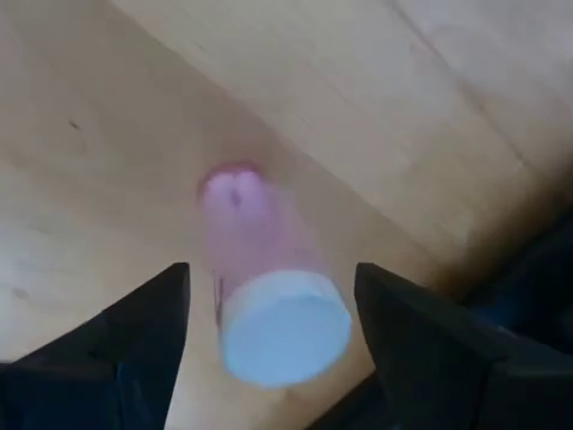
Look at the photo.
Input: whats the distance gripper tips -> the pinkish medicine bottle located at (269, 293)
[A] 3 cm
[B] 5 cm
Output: [A]
